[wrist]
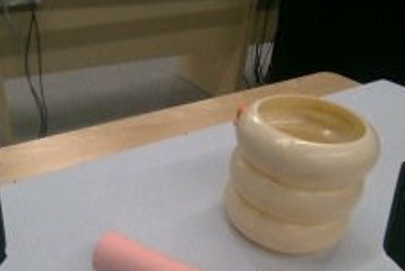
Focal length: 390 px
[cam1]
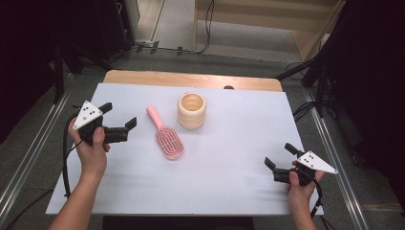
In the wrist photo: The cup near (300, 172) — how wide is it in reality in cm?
9.6 cm

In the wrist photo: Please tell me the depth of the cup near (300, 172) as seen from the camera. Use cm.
26.0 cm

